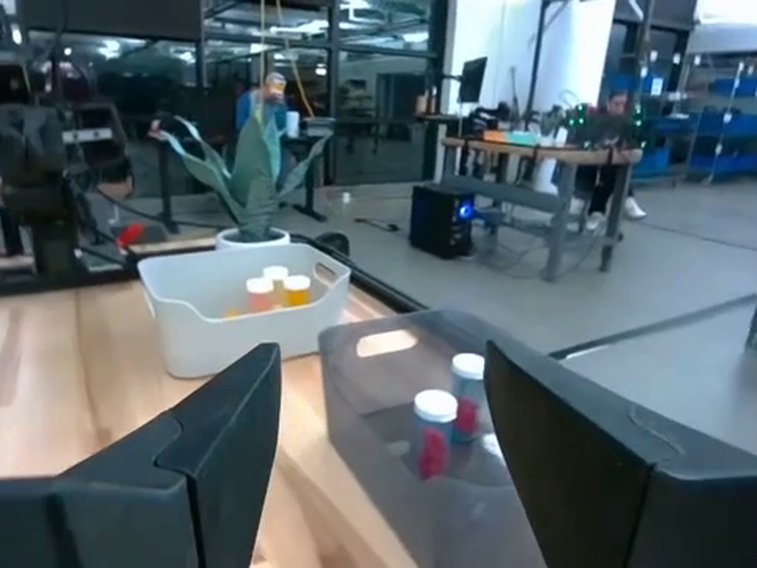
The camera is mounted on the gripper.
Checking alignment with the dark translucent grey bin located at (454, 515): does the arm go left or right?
Pretty sure it's right.
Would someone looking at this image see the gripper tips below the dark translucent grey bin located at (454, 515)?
No.
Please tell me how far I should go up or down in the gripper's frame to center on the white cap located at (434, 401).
The gripper should go 12.6 centimetres down.
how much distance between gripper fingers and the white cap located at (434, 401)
Distance is 22.2 centimetres.
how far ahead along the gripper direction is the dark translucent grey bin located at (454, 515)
Still 9.3 centimetres.
